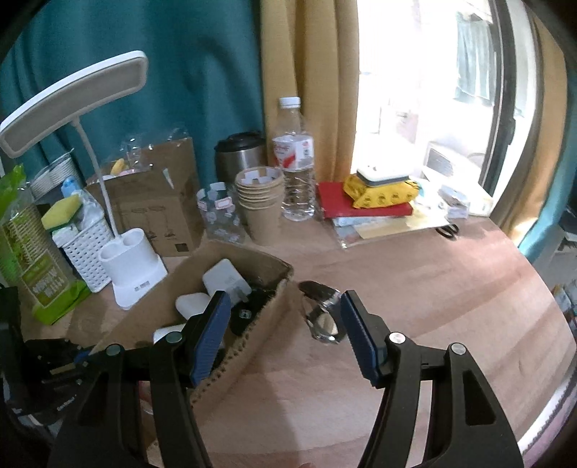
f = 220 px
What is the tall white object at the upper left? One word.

Lamp

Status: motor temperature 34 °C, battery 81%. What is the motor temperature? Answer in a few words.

34 °C

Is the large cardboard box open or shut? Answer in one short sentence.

The box is open at the top.

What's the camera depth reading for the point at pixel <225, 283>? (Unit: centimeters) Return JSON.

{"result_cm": 25.1}

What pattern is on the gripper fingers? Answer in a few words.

Rows of round holes

